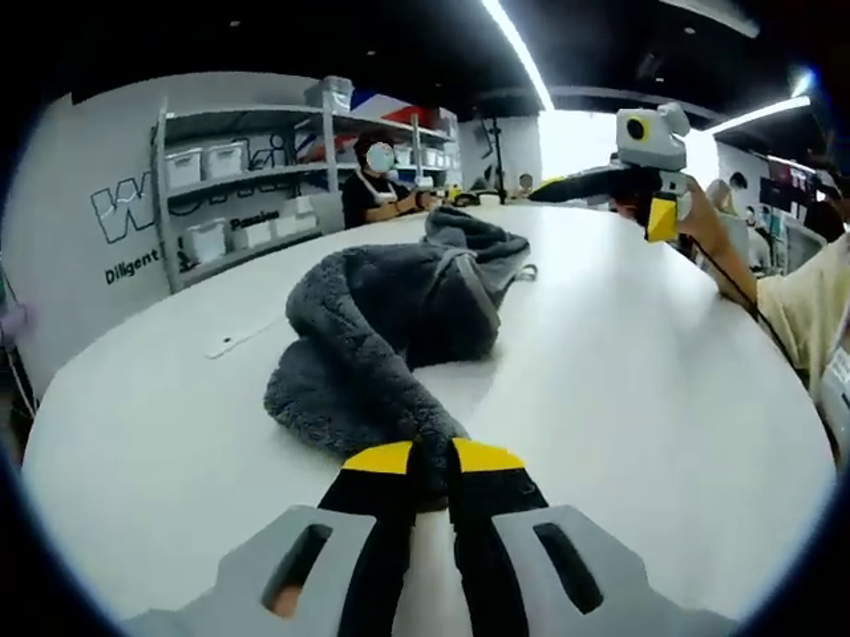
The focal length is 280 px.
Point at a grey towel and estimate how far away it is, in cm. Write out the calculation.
Position in the image: (379, 312)
Edges: (290, 296), (468, 359)
Apparent size = sqrt((468 - 290)**2 + (359 - 296)**2) = 189 px
Physical size ~ 13.1 cm
Depth = focal length * physical size / apparent size = 280 * 13.1 / 189 = 19.4 cm
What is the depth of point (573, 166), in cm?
449.0
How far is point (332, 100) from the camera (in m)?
1.971
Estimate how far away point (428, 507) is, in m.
0.097
